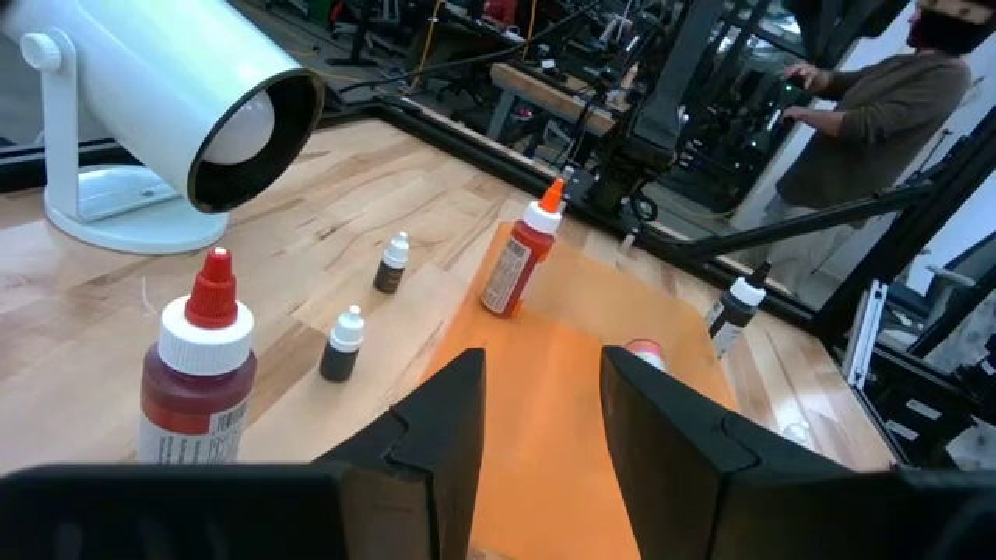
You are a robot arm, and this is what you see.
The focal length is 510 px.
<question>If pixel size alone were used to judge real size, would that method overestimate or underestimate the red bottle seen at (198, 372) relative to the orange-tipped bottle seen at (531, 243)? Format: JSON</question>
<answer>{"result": "overestimate"}</answer>
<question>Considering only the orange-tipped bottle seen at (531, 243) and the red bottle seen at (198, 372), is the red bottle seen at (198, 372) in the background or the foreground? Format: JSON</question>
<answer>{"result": "the foreground"}</answer>
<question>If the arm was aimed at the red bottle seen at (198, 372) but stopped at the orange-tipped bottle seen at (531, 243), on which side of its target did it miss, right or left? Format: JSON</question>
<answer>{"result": "right"}</answer>
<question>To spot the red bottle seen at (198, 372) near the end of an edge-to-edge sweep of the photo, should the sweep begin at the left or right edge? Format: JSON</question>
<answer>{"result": "right"}</answer>
